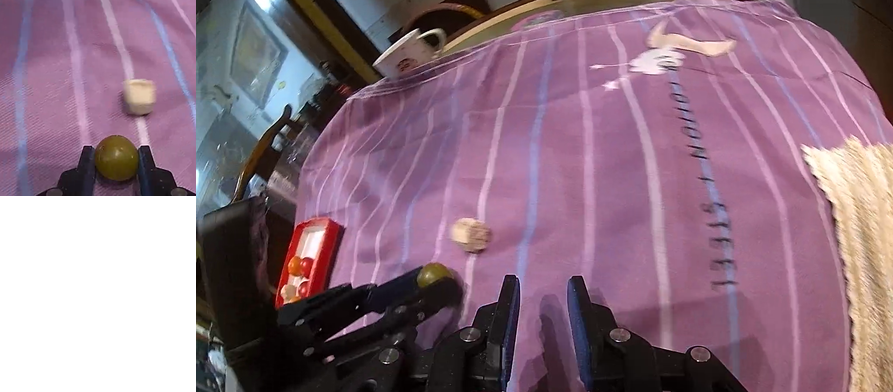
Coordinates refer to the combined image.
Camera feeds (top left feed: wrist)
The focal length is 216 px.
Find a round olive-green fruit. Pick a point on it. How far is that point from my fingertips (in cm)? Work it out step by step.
Where the fingertips would meet: pixel (116, 152), depth ~ 13.1 cm
Round olive-green fruit: pixel (116, 158), depth ~ 10.7 cm
Forward = object depth - fingertip depth = 10.7 - 13.1 = -2.4 cm
Right of the fingertips ~ 0.0 cm
Down from the fingertips ~ -0.3 cm
Distance = sqrt(forward**2 + right**2 + down**2) = sqrt((-2.4)**2 + 0.0**2 + (-0.3)**2) = 2.4 cm
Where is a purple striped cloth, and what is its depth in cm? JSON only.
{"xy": [12, 42], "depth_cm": 16.8}
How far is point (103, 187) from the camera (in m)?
0.12
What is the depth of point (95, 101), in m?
0.15
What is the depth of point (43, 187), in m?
0.12
